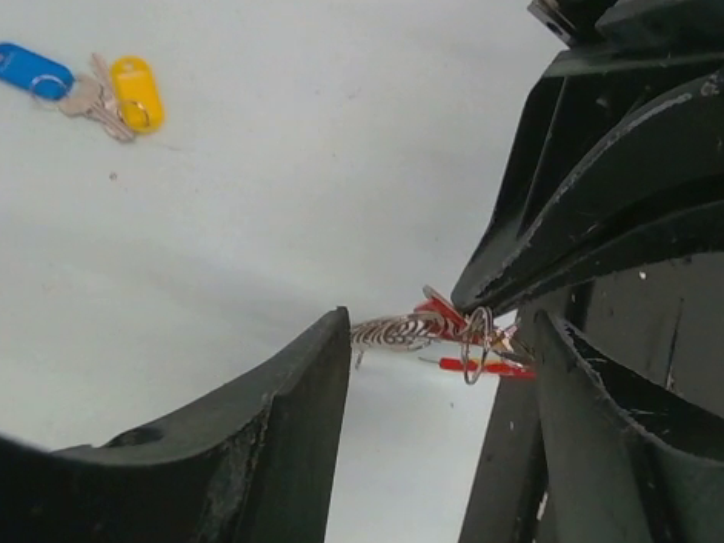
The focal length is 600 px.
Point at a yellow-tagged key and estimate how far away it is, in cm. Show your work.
Pixel: (136, 88)
Edges: (119, 100), (156, 89)
Size in the image = √((156 - 119)² + (100 - 89)²) = 39 px
Real size ≈ 2.1 cm
Depth = focal length · real size / size in the image = 600 · 2.1 / 39 = 32.3 cm
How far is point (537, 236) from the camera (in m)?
0.16
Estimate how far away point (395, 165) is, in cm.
37.0
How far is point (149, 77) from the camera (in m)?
0.35
